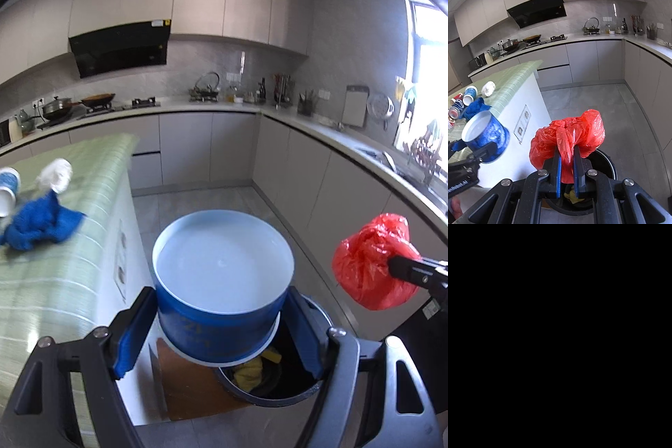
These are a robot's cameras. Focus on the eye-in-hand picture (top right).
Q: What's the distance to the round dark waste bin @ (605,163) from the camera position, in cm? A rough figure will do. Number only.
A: 34
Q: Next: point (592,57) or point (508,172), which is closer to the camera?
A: point (508,172)
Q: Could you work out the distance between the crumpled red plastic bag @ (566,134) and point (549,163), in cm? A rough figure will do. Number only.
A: 4
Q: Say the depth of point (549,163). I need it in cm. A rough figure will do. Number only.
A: 9
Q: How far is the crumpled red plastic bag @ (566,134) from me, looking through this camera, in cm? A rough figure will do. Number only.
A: 12
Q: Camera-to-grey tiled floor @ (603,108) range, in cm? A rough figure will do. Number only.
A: 146
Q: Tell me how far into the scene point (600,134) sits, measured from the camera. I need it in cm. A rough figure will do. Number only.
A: 13
